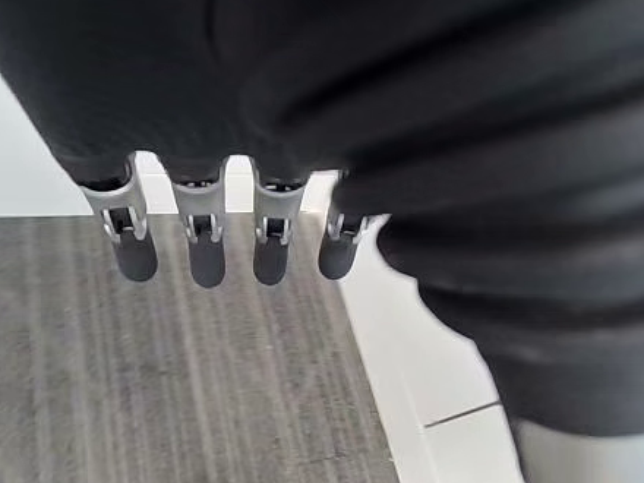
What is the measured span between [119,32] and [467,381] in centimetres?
48.7

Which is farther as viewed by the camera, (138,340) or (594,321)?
(138,340)

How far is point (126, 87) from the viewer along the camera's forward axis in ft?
0.237

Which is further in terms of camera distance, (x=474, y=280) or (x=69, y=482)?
(x=69, y=482)

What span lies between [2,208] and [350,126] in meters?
0.721

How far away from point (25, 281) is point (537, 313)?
65.4cm

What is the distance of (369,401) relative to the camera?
25.48 inches

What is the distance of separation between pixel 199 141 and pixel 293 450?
1.878ft

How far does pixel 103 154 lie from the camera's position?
8.8 centimetres

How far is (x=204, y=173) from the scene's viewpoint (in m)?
0.107

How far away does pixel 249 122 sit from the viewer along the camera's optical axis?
78 mm

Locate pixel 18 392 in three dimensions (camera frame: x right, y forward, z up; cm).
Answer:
(-36.7, 49.5, -18.2)

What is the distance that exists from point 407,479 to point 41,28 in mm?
665

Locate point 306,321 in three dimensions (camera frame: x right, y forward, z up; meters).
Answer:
(-0.023, 0.683, -0.124)

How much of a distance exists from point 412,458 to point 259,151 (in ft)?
1.972

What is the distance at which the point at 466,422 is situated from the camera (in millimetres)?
481

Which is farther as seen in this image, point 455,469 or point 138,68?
point 455,469

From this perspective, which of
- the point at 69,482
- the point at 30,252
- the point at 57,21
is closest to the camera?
the point at 57,21

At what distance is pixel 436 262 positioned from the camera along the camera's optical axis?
7.9 centimetres

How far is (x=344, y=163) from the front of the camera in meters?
0.079

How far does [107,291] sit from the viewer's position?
0.597 m

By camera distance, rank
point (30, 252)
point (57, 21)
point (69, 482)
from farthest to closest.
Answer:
point (30, 252), point (69, 482), point (57, 21)

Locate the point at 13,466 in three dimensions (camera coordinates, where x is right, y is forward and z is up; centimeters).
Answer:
(-35.1, 45.6, -25.5)
